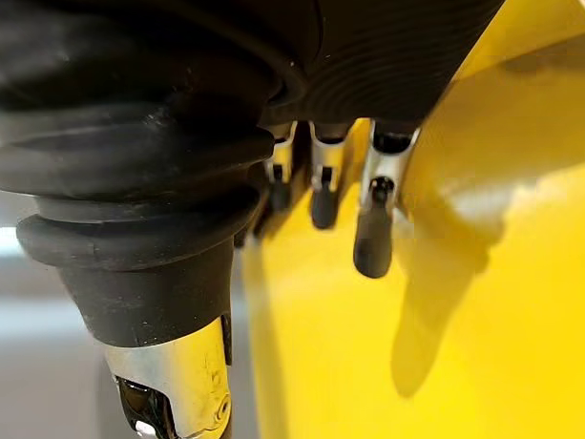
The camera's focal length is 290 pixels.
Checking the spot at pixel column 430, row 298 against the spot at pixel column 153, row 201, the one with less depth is the spot at pixel column 153, row 201.
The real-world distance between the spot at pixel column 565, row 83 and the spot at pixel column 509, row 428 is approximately 0.17 m.
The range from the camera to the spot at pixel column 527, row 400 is 0.13 m.
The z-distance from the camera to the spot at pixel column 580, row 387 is 0.12 m.
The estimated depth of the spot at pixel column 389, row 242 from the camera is 0.12 m.
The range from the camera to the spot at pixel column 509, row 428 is 0.13 m.
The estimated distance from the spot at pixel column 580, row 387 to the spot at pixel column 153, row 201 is 0.18 m.
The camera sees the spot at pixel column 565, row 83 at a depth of 0.15 m.
